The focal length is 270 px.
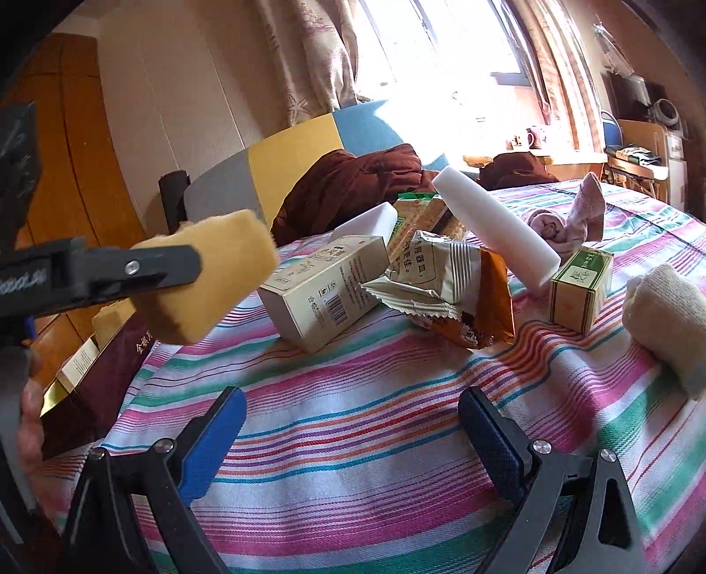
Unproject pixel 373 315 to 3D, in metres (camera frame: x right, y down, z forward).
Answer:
(0.017, 0.004, 0.209)

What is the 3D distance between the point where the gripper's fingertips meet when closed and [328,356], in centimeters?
5.5

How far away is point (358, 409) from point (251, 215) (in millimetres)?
122

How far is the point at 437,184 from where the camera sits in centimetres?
16.4

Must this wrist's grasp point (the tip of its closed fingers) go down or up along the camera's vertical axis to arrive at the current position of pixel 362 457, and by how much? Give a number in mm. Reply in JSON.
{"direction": "down", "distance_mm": 29}

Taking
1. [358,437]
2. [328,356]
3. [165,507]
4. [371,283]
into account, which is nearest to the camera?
[165,507]

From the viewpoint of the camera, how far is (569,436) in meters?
0.077

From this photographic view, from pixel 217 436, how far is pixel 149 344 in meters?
0.288

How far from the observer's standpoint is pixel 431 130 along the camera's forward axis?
2.902ft

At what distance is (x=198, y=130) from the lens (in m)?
1.016

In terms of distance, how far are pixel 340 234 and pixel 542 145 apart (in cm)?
130.1

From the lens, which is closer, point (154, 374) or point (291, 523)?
point (291, 523)

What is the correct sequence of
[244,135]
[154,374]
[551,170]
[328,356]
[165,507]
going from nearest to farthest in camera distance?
[165,507]
[328,356]
[154,374]
[551,170]
[244,135]

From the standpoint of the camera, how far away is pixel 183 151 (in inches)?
41.73

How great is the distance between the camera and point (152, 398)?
0.187 metres

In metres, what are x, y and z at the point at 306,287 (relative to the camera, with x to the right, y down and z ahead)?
(-0.030, -0.015, 0.177)

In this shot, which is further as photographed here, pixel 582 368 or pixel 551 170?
pixel 551 170

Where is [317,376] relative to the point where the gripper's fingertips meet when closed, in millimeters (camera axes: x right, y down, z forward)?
(-22, 4, 36)

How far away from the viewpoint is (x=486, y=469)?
0.252 ft

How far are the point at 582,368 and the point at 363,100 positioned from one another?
4.114 feet

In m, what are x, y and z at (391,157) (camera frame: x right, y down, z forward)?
(0.068, -0.265, 0.416)

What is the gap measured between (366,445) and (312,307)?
100 millimetres

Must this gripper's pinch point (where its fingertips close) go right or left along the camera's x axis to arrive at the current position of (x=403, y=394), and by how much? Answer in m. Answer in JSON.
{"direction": "right", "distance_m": 0.025}

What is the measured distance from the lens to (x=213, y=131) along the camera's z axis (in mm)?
1031

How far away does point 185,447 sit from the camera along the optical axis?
0.221 feet

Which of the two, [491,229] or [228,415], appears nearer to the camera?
[228,415]

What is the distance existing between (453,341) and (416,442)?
6.3 centimetres
